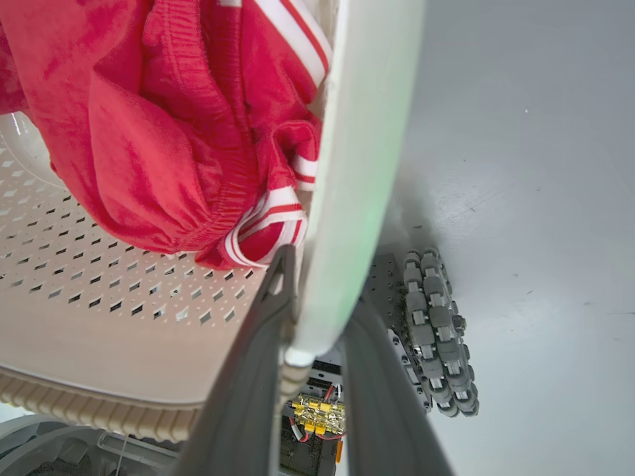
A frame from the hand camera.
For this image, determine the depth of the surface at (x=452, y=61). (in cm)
34.8 centimeters
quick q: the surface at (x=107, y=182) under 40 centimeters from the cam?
yes
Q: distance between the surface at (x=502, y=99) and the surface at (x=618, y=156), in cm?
14.6 centimeters
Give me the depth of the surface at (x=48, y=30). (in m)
0.158 meters
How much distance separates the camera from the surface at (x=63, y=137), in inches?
6.8 inches
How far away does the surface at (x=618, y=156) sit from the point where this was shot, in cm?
36.1 centimeters
